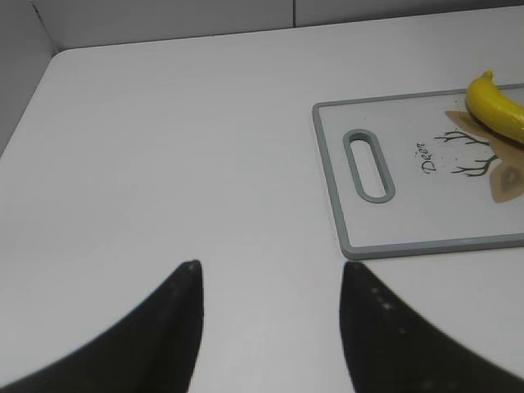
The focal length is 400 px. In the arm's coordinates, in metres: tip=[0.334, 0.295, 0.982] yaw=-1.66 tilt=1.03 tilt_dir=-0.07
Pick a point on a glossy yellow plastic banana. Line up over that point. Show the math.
Glossy yellow plastic banana: at (501, 114)
Where the gripper would land: below the picture
Gap right in the picture ≈ 0.248 m
Gap up in the picture ≈ 0.287 m
Picture right, in the arm's axes = (cos(yaw), sin(yaw)) = (cos(-1.66), sin(-1.66)) = (-0.089, -0.996)
Picture up, in the arm's axes = (-sin(yaw), cos(yaw)) = (0.996, -0.089)
Move = gap right · picture right + gap up · picture up = 0.248 · (-0.089, -0.996) + 0.287 · (0.996, -0.089) = (0.264, -0.273) m
Goal = tip + move = (0.334, 0.295) + (0.264, -0.273) = (0.598, 0.022) m
Length of the move = √(0.264² + (-0.273)²) = 0.380 m
Lined up to begin with (within 0.02 m)? 0.380 ≥ 0.02, so no
